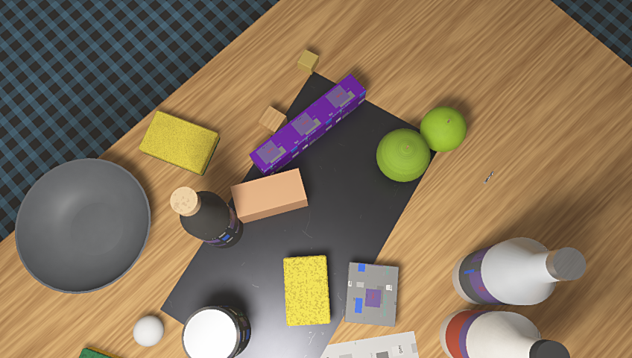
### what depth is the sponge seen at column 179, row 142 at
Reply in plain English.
Looking through the camera, the sponge seen at column 179, row 142 is about 0.808 m away.

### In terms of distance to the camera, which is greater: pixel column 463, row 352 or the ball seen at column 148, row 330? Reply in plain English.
Of pixel column 463, row 352 and the ball seen at column 148, row 330, the camera is farther from the ball seen at column 148, row 330.

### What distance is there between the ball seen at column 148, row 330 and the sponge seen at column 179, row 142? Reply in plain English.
The 3D distance between the ball seen at column 148, row 330 and the sponge seen at column 179, row 142 comes to 0.278 m.

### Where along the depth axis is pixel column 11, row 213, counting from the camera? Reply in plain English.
The range from the camera to pixel column 11, row 213 is 1.576 m.

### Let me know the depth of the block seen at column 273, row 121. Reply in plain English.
The block seen at column 273, row 121 has a depth from the camera of 0.806 m.

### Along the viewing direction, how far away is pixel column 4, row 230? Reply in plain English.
Relative to the camera, pixel column 4, row 230 sits at a depth of 1.564 m.

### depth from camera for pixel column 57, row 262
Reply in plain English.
In camera coordinates, pixel column 57, row 262 has a depth of 0.778 m.

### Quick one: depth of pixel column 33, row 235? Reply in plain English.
The camera is separated from pixel column 33, row 235 by 0.776 m.

